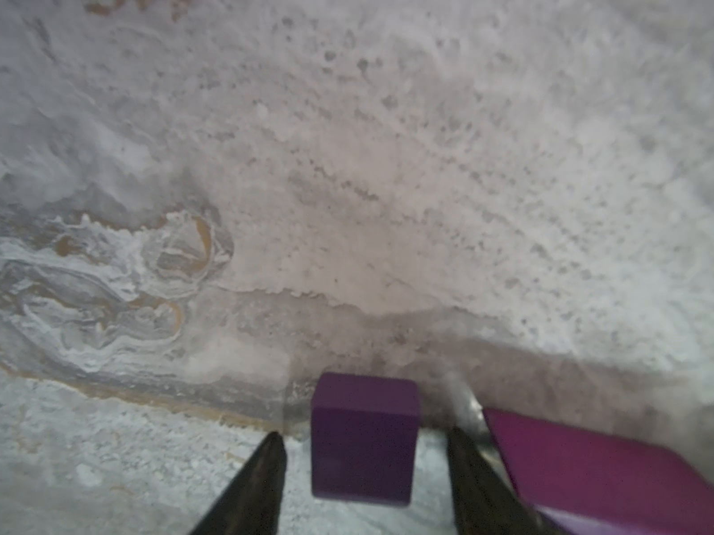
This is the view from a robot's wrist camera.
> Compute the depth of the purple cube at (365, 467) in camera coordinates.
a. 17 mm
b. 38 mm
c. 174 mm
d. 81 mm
d
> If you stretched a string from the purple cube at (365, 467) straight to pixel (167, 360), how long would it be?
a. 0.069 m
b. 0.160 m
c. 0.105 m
a
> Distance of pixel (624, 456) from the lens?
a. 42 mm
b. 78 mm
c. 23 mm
b
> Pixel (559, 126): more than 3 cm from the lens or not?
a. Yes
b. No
a
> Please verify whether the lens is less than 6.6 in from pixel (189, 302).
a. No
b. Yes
b
